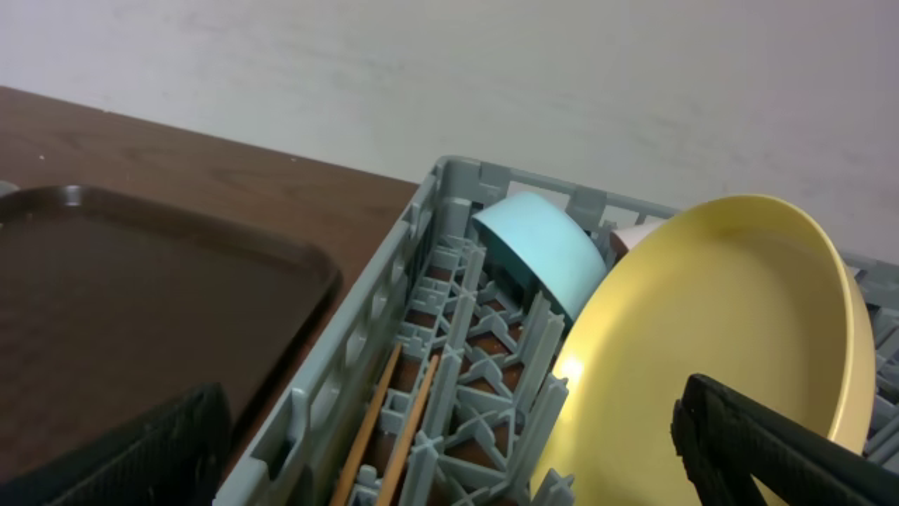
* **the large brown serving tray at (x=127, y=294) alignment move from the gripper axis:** left 24 centimetres and down 10 centimetres
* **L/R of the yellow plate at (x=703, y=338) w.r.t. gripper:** right
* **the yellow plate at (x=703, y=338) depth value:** 23 centimetres
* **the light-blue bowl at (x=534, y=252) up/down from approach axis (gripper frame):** down 6 centimetres
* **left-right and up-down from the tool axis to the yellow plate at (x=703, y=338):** right 13 centimetres and down 6 centimetres
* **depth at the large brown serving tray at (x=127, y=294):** 34 centimetres
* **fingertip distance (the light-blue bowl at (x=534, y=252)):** 22 centimetres
